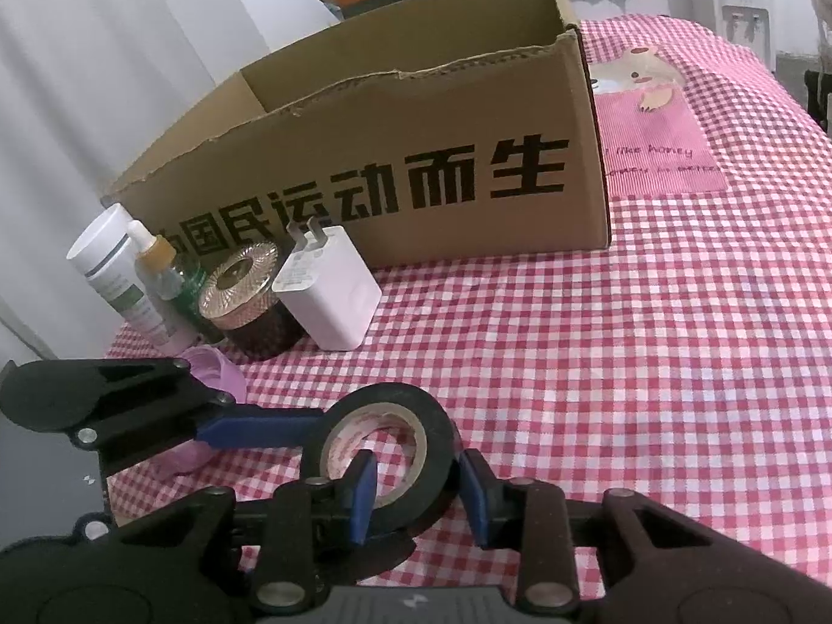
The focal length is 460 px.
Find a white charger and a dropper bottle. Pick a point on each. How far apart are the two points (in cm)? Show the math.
White charger: at (325, 282), depth ≈ 20.2 cm
Dropper bottle: at (172, 277), depth ≈ 23.7 cm
Offset across the image ≈ 10.1 cm
Depth offset = 23.7 − 20.2 = 3.5 cm
Straight-line distance = √(offset across the image² + depth offset²) = √(10.1² + 3.5²) = 10.7 cm
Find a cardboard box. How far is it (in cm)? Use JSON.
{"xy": [433, 125], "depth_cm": 16.9}
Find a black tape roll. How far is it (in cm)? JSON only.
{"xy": [416, 502], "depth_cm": 14.0}
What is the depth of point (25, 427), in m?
0.108
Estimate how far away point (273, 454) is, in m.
0.207
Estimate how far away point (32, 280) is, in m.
0.817
